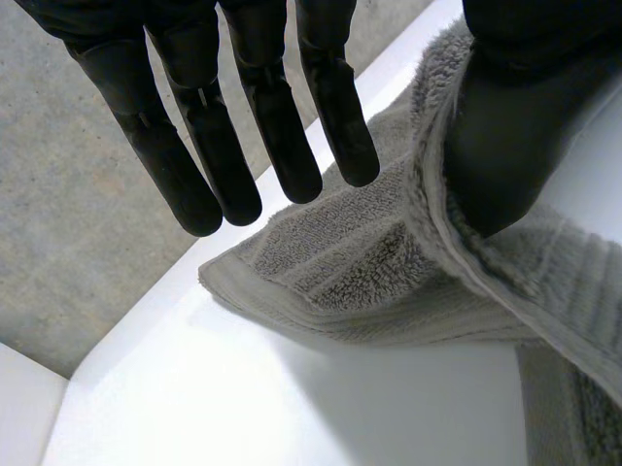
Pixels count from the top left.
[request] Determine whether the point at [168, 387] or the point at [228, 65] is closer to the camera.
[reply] the point at [168, 387]
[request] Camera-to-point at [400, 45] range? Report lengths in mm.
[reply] ~622 mm
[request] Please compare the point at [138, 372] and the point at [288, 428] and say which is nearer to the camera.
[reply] the point at [288, 428]
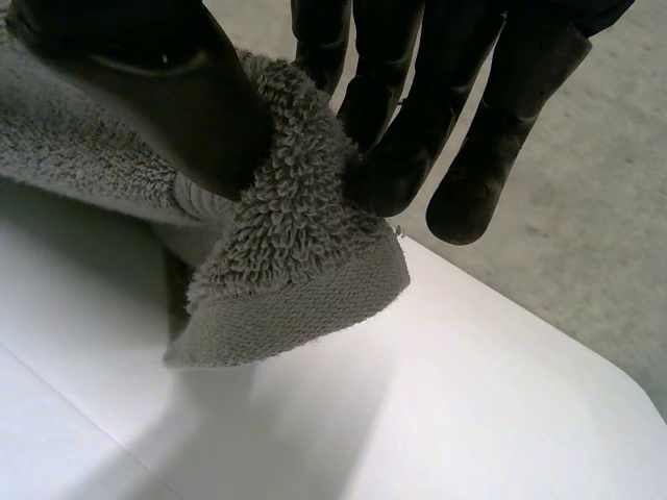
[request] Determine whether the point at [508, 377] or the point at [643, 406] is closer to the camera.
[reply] the point at [508, 377]
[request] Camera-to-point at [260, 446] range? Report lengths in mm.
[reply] ~206 mm
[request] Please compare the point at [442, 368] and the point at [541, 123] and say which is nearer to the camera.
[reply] the point at [442, 368]
